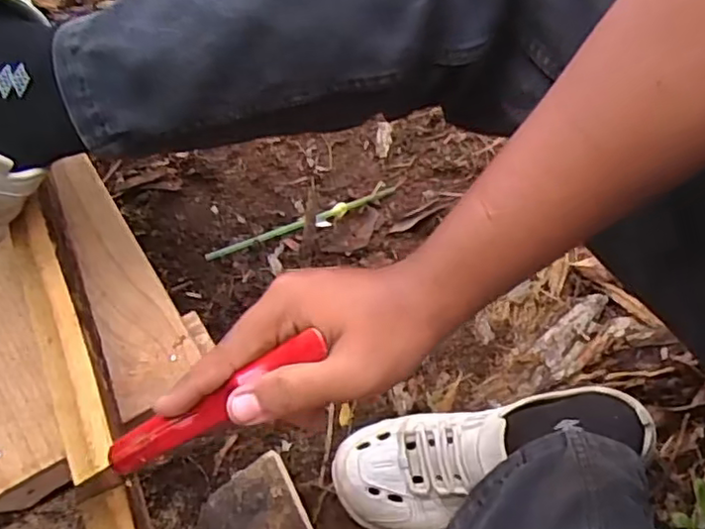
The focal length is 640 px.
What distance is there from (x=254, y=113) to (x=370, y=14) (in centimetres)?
9.9

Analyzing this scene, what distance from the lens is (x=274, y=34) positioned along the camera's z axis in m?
0.394

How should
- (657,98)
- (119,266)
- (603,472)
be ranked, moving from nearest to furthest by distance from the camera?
(657,98) → (603,472) → (119,266)

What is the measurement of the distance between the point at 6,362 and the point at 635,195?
1.582ft

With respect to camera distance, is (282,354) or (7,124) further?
(7,124)

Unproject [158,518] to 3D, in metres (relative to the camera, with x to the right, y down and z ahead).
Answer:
(-0.180, 0.236, 0.595)

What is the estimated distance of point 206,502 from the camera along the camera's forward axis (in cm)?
59.5

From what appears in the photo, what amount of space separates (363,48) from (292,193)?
359 mm

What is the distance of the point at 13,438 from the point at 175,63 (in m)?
0.318

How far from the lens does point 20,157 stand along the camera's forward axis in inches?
16.98

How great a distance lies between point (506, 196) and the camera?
30.7 centimetres

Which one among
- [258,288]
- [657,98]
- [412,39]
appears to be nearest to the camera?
[657,98]

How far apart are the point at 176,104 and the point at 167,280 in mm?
309

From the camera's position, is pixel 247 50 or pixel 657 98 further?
pixel 247 50

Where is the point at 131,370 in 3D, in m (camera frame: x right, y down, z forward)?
(-0.179, 0.085, 0.517)

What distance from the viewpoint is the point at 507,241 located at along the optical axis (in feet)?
1.012

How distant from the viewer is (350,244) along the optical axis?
72.4 centimetres

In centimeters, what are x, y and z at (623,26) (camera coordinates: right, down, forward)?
(12.1, -10.7, 28.6)

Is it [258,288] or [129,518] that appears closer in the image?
[129,518]

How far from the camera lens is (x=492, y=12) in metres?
0.388

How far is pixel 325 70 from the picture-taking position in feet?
1.326

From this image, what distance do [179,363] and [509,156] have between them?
0.326 m

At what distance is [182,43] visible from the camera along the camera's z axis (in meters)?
0.409
